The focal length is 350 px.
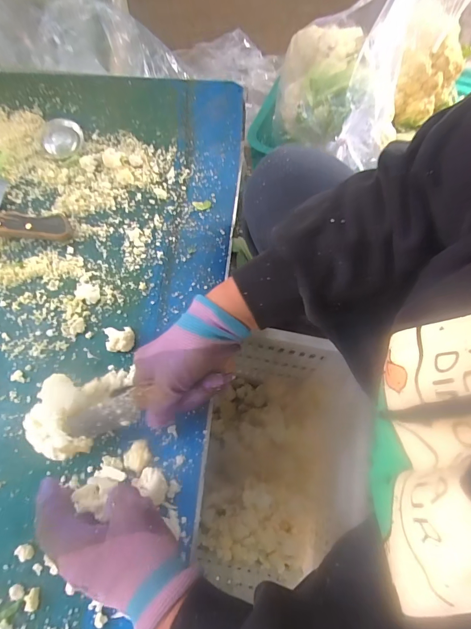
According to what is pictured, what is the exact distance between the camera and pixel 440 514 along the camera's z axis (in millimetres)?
172

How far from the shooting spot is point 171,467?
351 millimetres

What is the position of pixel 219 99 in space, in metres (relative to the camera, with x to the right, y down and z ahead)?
(-0.020, -0.277, 0.464)

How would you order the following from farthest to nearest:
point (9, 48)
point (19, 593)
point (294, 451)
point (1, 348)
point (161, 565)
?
point (9, 48) → point (294, 451) → point (1, 348) → point (19, 593) → point (161, 565)

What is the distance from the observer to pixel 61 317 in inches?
15.90

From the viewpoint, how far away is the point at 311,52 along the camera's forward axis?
0.591 meters

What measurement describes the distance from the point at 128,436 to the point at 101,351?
0.097 meters

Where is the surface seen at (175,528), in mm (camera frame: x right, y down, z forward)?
(-56, 202, 327)

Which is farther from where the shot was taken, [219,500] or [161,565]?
[219,500]

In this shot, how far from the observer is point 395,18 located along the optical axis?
19.65 inches

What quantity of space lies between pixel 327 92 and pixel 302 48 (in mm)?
157

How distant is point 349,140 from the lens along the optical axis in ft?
1.566

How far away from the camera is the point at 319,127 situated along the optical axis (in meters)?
0.530

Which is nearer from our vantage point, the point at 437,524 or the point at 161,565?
the point at 437,524

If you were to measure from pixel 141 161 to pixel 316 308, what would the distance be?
0.323 metres

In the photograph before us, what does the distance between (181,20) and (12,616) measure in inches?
72.91

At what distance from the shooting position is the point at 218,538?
0.571 m

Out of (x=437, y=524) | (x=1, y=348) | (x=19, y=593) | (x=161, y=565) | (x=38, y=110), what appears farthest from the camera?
(x=38, y=110)

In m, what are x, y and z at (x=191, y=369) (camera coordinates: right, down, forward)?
(-0.037, 0.047, 0.298)

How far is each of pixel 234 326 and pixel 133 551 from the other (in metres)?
0.187

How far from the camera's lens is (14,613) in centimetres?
30.7

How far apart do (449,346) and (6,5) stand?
0.997m
